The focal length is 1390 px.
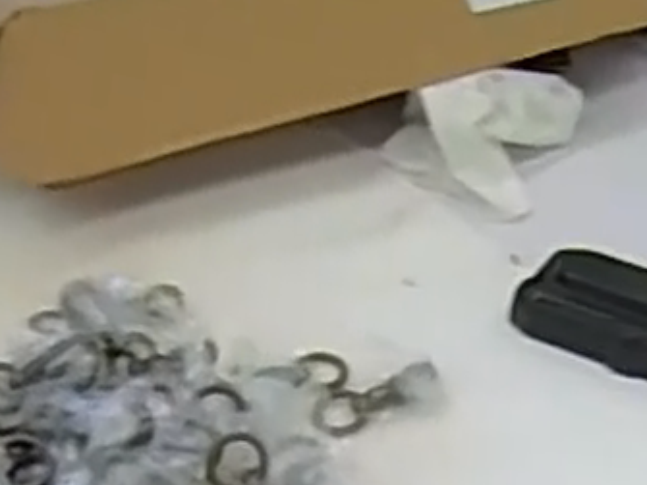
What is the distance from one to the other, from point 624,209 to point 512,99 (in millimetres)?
83

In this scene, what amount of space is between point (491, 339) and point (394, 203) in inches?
4.33

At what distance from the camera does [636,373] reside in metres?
0.550

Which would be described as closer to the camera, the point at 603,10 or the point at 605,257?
the point at 605,257

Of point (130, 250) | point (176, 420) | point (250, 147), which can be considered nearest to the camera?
point (176, 420)

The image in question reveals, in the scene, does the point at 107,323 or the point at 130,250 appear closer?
the point at 107,323

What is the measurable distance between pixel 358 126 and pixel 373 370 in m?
0.187

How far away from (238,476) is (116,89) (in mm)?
254

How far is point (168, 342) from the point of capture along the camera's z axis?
0.546 meters

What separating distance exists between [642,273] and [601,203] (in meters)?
0.085

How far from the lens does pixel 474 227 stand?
25.22 inches

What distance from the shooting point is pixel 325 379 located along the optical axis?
557 millimetres

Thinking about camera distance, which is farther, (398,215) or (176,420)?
(398,215)

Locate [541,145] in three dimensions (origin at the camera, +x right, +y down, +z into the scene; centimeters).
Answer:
(10.9, -4.8, 69.4)

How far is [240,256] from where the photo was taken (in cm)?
62.8

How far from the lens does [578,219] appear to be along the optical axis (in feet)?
2.107

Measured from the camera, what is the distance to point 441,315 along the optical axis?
58.8 centimetres

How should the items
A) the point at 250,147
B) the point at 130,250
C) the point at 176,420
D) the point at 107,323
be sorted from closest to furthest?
the point at 176,420
the point at 107,323
the point at 130,250
the point at 250,147

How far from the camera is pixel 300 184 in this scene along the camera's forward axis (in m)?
0.679

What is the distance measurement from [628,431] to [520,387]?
0.046 m

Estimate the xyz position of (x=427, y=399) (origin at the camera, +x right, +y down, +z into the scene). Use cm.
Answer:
(4.1, 6.1, 54.0)

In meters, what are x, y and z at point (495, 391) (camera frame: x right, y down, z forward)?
(0.067, 0.058, 0.542)

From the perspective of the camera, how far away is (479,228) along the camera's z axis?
64.0cm
